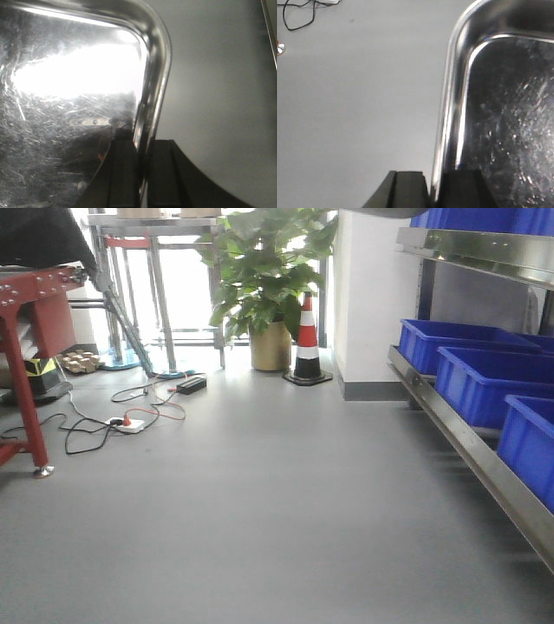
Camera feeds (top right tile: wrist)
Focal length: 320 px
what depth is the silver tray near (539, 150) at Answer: About 0.19 m
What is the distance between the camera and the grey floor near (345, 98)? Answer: About 1.42 m
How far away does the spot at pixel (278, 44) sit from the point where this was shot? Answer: About 1.57 m
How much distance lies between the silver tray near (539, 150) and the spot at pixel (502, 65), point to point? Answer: About 0.06 m
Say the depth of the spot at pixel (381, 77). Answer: About 1.39 m
